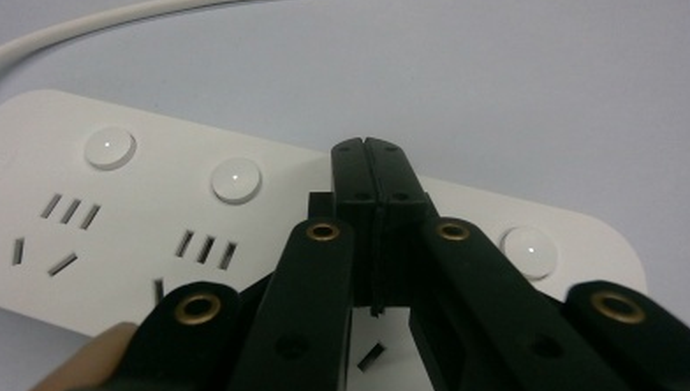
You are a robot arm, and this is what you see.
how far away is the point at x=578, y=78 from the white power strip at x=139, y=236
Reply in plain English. Roughly 19.3 cm in a straight line.
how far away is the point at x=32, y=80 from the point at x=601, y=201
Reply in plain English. Roughly 25.2 cm in a straight line.
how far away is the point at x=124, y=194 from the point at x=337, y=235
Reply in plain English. Roughly 7.5 cm in a straight line.
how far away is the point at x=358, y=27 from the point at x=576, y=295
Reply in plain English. Roughly 16.9 cm in a straight line.
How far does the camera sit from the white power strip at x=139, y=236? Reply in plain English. Roughly 10.5 cm.
